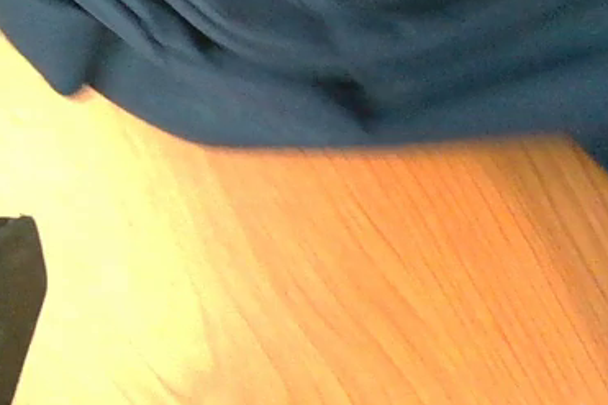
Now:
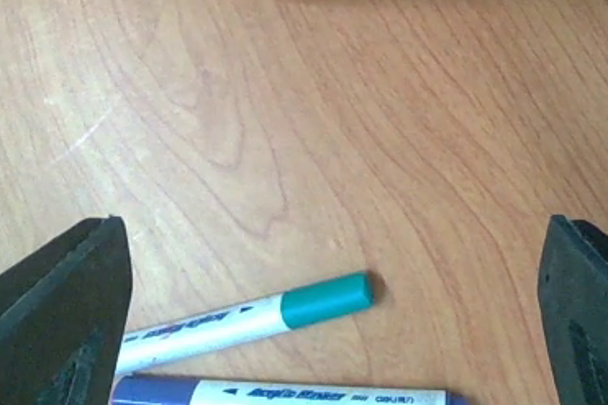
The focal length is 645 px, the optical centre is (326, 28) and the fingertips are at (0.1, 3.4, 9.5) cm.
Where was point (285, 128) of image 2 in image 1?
[215, 285]
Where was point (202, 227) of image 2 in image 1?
[127, 390]
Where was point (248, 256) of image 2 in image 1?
out of view
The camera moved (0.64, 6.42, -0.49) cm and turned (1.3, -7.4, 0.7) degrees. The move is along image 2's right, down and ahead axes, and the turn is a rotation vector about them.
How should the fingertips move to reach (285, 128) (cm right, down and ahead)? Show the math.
In image 1: (215, 285)
Lens distortion: small
With the camera's turn undone = (215, 285) rotated by (-1.3, 7.4, -0.7) degrees = (302, 299)
Parallax in y = 299 - 128 = 171 px
Pixels from centre = 299 - 28 = 271 px
Depth = (focal length · move down - pixels from centre · move ahead) / parallax = (645 · 6.42 - 271 · (-0.49)) / 171 = (4140.9 - (-132.79)) / 171 = 4273.69 / 171 = 25.0 cm
Right of the camera = (x - centre x) · depth / focal length = (285 - 326) · 25.0 / 645 = -1.6 cm
Down from the camera = (y - centre y) · depth / focal length = (128 - 28) · 25.0 / 645 = 3.9 cm
Offset = (right, down, depth) - fingertips = (-1.6, 3.9, 25.0) - (0.1, 3.4, 9.5) = (-1.7, 0.5, 15.5) cm
If I closed now, would that point be between the fingertips? no
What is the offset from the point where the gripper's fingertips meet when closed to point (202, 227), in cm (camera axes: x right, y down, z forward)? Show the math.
In image 1: (127, 390)
Lens distortion: small
With the camera's turn undone = (127, 390) rotated by (-1.3, 7.4, -0.7) degrees = (218, 400)
Parallax in y = 400 - 227 = 173 px
Pixels from centre = 400 - 28 = 372 px
Depth = (focal length · move down - pixels from centre · move ahead) / parallax = (645 · 6.42 - 372 · (-0.49)) / 173 = (4140.9 - (-182.28)) / 173 = 4323.18 / 173 = 25.0 cm
Right of the camera = (x - centre x) · depth / focal length = (202 - 326) · 25.0 / 645 = -4.8 cm
Down from the camera = (y - centre y) · depth / focal length = (227 - 28) · 25.0 / 645 = 7.7 cm
Offset = (right, down, depth) - fingertips = (-4.8, 7.7, 25.0) - (0.1, 3.4, 9.5) = (-4.9, 4.3, 15.5) cm
If I closed now, would that point be between the fingertips? no
